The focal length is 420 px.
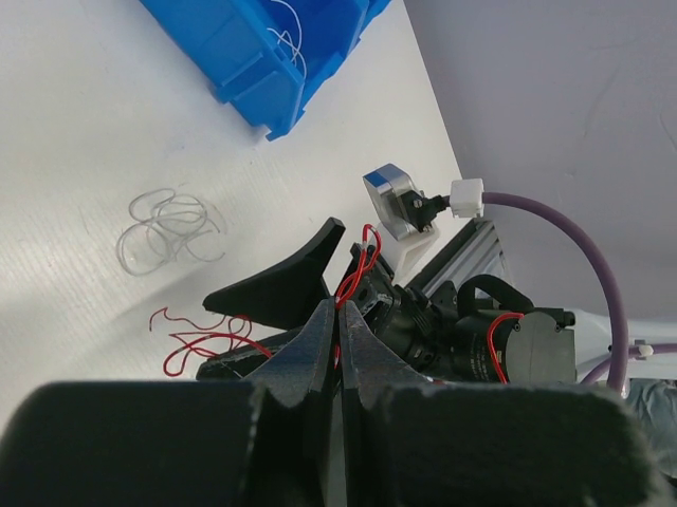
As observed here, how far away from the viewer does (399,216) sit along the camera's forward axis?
0.263 metres

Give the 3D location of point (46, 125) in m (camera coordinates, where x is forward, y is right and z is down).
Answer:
(0.329, -0.237, -0.108)

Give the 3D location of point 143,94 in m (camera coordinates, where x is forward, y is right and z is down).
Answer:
(0.383, -0.184, -0.154)

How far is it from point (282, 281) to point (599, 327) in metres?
0.260

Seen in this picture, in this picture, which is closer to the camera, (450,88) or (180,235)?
(180,235)

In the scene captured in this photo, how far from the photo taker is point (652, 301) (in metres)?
0.734

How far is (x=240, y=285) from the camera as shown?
1.043 ft

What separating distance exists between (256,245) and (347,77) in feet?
0.937

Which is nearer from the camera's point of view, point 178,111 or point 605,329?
point 605,329

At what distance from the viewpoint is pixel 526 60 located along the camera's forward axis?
664mm

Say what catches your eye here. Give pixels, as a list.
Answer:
- red cable [358,273]
- pale looped strand [169,225]

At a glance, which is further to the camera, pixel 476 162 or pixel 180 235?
pixel 476 162

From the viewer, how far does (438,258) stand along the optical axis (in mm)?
714

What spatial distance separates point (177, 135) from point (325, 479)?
40.0 centimetres

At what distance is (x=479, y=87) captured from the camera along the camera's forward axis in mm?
725

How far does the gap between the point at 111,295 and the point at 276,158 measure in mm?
232

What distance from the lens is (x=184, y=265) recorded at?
15.79 inches

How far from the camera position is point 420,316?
0.295 m
